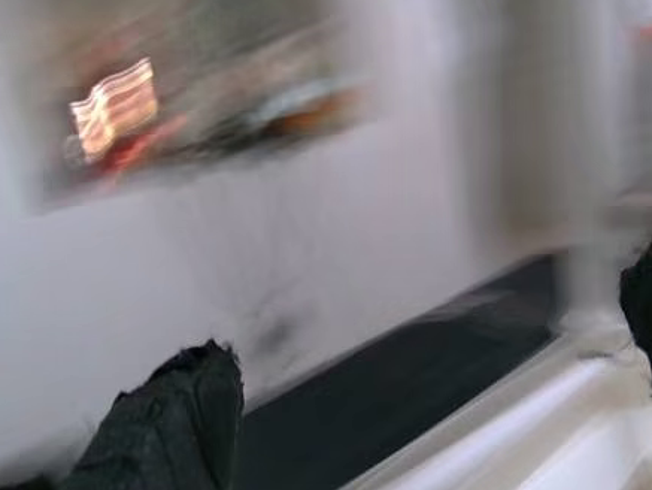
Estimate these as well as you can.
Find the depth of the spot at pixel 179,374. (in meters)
0.089 m.

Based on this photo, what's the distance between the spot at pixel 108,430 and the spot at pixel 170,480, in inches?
0.4 in.

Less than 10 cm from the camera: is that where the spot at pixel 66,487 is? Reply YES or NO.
YES.

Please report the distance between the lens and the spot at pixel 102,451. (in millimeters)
73 mm.

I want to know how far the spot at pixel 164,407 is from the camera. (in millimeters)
80 mm.

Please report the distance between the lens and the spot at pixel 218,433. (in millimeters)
92 mm.

